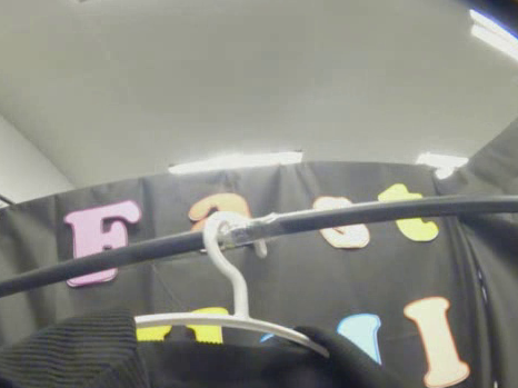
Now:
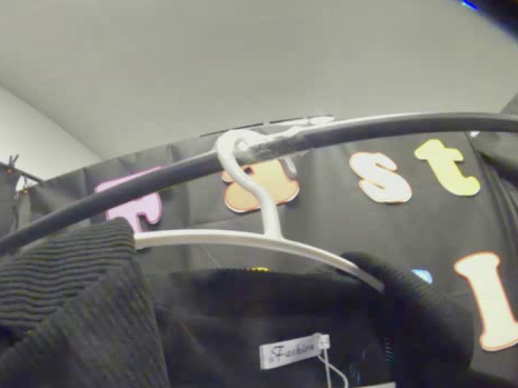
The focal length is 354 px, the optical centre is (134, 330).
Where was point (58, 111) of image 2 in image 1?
[34, 131]
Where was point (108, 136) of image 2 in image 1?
[79, 156]
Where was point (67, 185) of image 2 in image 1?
[37, 210]
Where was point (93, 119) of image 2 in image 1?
[67, 142]
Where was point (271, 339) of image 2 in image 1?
out of view
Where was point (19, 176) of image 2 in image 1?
out of view
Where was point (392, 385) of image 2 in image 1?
out of view
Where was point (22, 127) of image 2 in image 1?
out of view
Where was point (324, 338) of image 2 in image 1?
out of view
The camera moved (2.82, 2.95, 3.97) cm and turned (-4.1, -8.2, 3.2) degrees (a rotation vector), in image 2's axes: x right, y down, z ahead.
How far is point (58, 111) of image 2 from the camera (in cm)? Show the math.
In image 1: (34, 131)
Lens distortion: too large to triangulate
Depth ≈ 210.7 cm
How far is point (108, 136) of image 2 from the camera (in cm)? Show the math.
In image 1: (79, 156)
Lens distortion: too large to triangulate
Depth ≈ 246.0 cm
